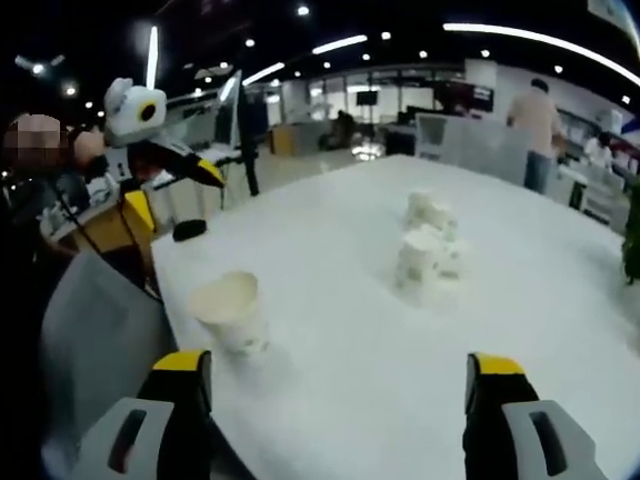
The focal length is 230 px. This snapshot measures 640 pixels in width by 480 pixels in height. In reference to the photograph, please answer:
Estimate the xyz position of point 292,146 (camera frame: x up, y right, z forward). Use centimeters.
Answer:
(209.8, -62.6, 497.1)

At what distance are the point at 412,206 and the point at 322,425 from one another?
0.396 m

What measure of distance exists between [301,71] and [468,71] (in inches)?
157.13

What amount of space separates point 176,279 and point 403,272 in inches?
15.28

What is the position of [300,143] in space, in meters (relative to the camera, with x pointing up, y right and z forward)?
(2.136, -0.451, 4.939)

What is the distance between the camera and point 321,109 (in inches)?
212.03

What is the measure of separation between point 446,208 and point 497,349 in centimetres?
24.3

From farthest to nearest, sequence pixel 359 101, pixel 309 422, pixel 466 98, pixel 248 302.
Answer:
pixel 359 101 → pixel 466 98 → pixel 248 302 → pixel 309 422

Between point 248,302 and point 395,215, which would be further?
point 395,215

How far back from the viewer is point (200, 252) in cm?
45.1

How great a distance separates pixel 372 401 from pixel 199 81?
6894mm

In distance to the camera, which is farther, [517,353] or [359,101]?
[359,101]

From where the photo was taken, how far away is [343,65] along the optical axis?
188.81 inches

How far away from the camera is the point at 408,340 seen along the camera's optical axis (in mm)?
241

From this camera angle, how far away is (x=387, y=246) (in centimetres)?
41.5

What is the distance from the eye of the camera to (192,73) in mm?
4028

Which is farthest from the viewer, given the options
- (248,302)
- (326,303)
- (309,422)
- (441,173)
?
(441,173)

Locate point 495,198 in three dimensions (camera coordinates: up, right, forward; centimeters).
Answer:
(14.7, 57.3, 61.7)

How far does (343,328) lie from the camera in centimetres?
26.9

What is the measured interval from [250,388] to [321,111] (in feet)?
20.462

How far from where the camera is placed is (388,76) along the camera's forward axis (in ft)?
15.019

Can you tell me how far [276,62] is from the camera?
450.8 centimetres

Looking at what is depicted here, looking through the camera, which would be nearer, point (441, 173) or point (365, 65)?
point (441, 173)
